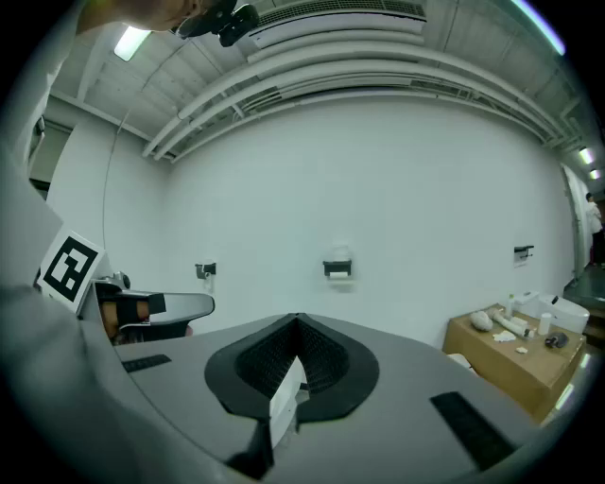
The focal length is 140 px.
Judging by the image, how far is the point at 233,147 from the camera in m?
1.208

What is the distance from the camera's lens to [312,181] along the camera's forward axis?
0.976 meters

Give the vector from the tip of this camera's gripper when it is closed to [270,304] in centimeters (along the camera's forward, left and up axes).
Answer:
(88.1, 21.6, -41.3)

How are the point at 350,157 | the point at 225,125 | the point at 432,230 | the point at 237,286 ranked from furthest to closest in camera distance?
the point at 225,125, the point at 237,286, the point at 350,157, the point at 432,230

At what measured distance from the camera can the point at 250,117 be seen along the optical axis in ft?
3.568

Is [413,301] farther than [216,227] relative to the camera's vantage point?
No

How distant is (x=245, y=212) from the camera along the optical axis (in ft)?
3.609

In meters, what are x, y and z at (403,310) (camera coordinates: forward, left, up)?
(0.755, -0.657, -0.446)

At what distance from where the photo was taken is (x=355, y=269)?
86.0 cm

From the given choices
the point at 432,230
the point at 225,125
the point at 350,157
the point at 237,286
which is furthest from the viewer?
the point at 225,125

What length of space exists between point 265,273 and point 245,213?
0.508 metres

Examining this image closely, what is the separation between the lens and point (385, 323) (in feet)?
2.547

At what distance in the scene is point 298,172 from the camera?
1.009m

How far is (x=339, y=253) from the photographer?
812mm

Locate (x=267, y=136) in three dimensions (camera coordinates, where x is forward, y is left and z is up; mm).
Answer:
(1108, 301, 951)

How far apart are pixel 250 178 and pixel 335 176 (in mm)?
689

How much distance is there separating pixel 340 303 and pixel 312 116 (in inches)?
59.86

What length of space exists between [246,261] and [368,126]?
145.7 cm

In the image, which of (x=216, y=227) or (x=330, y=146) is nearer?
(x=330, y=146)

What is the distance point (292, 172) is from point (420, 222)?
0.963 metres

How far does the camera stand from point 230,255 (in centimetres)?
111.2

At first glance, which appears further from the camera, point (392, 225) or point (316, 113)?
point (316, 113)

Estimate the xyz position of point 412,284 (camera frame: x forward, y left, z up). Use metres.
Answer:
(0.755, -0.708, -0.271)

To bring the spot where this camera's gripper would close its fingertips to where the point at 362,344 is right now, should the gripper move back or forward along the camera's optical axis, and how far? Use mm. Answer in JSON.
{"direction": "back", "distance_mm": 45}

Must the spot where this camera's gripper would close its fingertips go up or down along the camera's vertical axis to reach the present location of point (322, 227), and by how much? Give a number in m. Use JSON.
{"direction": "up", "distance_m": 0.147}

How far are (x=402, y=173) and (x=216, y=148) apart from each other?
177.3 centimetres

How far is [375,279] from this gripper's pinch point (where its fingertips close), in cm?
87.9
